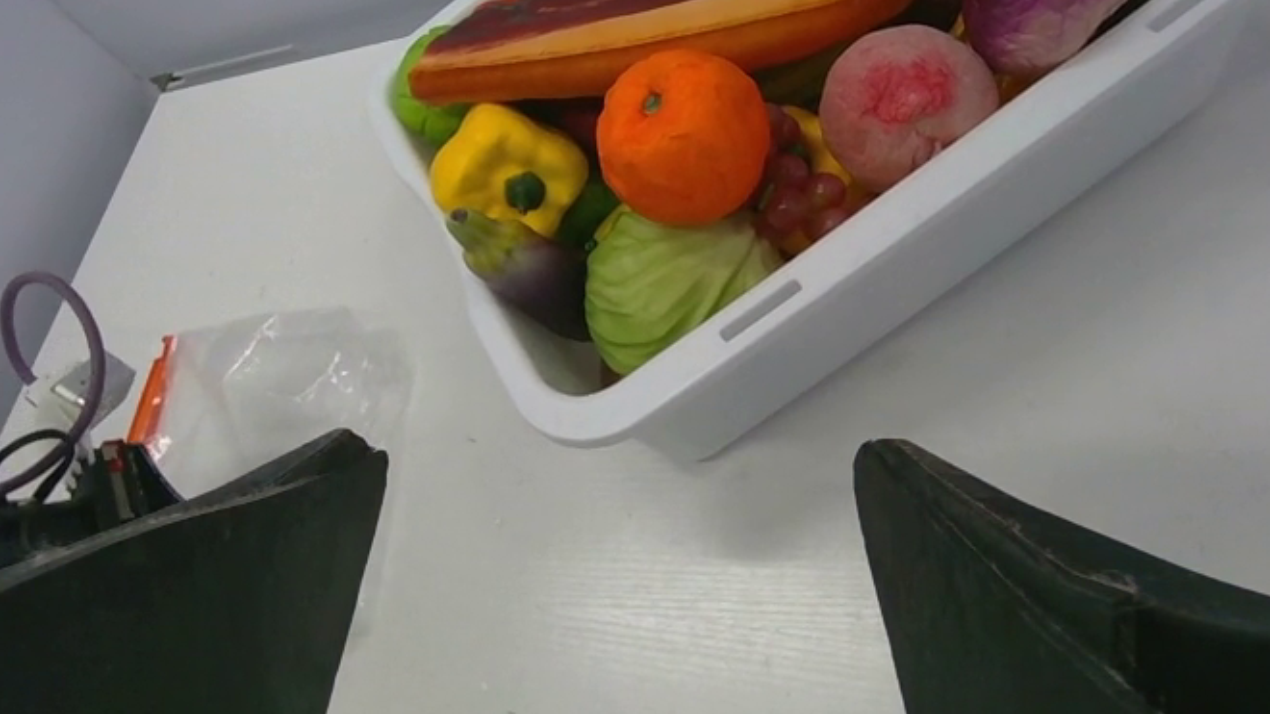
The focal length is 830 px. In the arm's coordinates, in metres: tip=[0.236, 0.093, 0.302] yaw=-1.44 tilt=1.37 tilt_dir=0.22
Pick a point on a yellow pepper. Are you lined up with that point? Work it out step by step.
Yellow pepper: at (512, 166)
Spot straight below the gripper: (858, 651)
Error right in the picture ≈ -0.121 m
Error up in the picture ≈ 0.214 m
Picture right, in the arm's axes = (cos(yaw), sin(yaw)) = (cos(-1.44), sin(-1.44)) = (0.130, -0.991)
Picture up, in the arm's axes = (-sin(yaw), cos(yaw)) = (0.991, 0.130)
Move = error right × picture right + error up × picture up = -0.121 × (0.130, -0.991) + 0.214 × (0.991, 0.130) = (0.196, 0.148) m
Goal = tip + move = (0.236, 0.093) + (0.196, 0.148) = (0.432, 0.241) m
Distance to move = √(0.196² + 0.148²) = 0.246 m
Lined up (within 0.02 m)? 0.246 ≥ 0.02, so no
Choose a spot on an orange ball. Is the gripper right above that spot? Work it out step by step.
Orange ball: at (684, 127)
Spot straight below the gripper: (858, 651)
Error right in the picture ≈ -0.019 m
Error up in the picture ≈ 0.170 m
Picture right, in the arm's axes = (cos(yaw), sin(yaw)) = (cos(-1.44), sin(-1.44)) = (0.130, -0.991)
Picture up, in the arm's axes = (-sin(yaw), cos(yaw)) = (0.991, 0.130)
Move = error right × picture right + error up × picture up = -0.019 × (0.130, -0.991) + 0.170 × (0.991, 0.130) = (0.166, 0.041) m
Goal = tip + move = (0.236, 0.093) + (0.166, 0.041) = (0.402, 0.134) m
Distance to move = √(0.166² + 0.041²) = 0.171 m
Lined up (within 0.02 m)? 0.171 ≥ 0.02, so no
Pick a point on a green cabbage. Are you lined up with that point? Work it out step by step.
Green cabbage: at (672, 272)
Spot straight below the gripper: (858, 651)
Error right in the picture ≈ -0.045 m
Error up in the picture ≈ 0.144 m
Picture right, in the arm's axes = (cos(yaw), sin(yaw)) = (cos(-1.44), sin(-1.44)) = (0.130, -0.991)
Picture up, in the arm's axes = (-sin(yaw), cos(yaw)) = (0.991, 0.130)
Move = error right × picture right + error up × picture up = -0.045 × (0.130, -0.991) + 0.144 × (0.991, 0.130) = (0.137, 0.063) m
Goal = tip + move = (0.236, 0.093) + (0.137, 0.063) = (0.373, 0.156) m
Distance to move = √(0.137² + 0.063²) = 0.151 m
Lined up (within 0.02 m)? 0.151 ≥ 0.02, so no
